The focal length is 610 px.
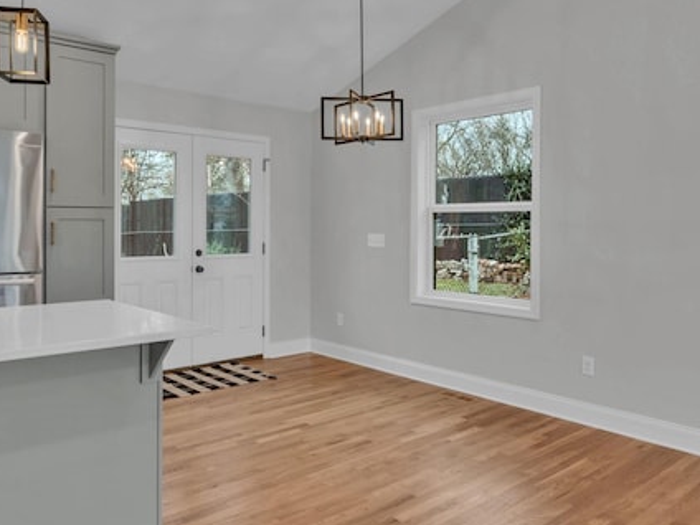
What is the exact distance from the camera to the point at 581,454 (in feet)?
11.7

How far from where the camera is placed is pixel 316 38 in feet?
15.8

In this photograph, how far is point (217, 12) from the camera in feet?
13.8

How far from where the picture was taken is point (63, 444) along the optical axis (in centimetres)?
219

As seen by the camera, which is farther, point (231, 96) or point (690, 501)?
point (231, 96)

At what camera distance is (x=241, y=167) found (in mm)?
5511

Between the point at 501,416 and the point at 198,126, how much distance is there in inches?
130

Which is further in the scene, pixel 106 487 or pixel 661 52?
pixel 661 52

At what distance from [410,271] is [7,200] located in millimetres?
3033

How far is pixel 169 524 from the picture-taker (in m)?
2.62

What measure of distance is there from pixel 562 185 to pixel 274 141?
2694mm

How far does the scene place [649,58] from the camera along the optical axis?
3.70 meters

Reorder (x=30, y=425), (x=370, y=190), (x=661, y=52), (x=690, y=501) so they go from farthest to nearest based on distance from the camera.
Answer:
(x=370, y=190) → (x=661, y=52) → (x=690, y=501) → (x=30, y=425)

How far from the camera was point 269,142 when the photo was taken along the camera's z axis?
566cm

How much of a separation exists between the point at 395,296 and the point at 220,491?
2638mm

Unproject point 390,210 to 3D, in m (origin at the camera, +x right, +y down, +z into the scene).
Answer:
(0.34, -0.45, 5.27)

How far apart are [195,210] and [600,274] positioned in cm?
319

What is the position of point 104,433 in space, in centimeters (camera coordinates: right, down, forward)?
(-93, 64, 229)

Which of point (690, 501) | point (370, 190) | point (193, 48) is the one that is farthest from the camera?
point (370, 190)

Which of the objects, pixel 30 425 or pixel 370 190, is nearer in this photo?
pixel 30 425

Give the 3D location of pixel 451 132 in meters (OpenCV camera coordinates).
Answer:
(0.80, -1.03, 4.90)

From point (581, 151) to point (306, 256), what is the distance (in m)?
2.84

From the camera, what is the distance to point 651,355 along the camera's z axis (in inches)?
150
